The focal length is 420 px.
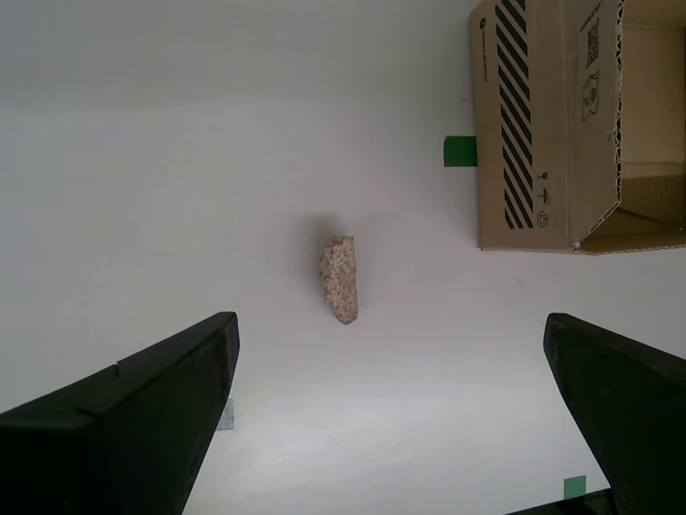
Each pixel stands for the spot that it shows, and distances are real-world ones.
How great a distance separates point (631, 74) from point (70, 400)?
479 millimetres

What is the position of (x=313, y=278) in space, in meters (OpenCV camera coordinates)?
(-0.029, 0.013, 0.322)

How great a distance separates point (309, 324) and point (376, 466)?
129mm

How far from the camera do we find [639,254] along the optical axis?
0.404 m

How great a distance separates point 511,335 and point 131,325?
0.993 ft

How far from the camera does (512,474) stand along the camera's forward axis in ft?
1.221

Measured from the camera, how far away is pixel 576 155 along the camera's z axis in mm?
240

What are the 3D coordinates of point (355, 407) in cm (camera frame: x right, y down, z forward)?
(0.3, 11.5, 33.4)

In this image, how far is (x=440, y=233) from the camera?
1.138 ft

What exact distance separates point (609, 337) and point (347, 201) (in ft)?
0.829

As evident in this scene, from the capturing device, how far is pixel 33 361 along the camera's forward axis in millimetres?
276

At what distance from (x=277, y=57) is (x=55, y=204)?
0.181 metres

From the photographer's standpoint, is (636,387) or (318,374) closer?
(636,387)

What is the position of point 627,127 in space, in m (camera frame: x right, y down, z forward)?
(0.253, -0.123, 0.384)

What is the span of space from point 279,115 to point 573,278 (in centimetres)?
29.3

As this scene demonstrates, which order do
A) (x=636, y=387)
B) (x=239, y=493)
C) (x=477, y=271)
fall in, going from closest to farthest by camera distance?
(x=636, y=387)
(x=239, y=493)
(x=477, y=271)

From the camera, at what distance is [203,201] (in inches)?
11.74

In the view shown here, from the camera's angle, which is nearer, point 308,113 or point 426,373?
point 308,113

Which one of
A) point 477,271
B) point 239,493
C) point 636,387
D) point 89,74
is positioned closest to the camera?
point 636,387

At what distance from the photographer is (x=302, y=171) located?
12.40 inches

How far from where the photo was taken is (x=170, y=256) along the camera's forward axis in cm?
29.5

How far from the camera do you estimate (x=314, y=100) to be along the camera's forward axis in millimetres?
314

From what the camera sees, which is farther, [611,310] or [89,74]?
[611,310]
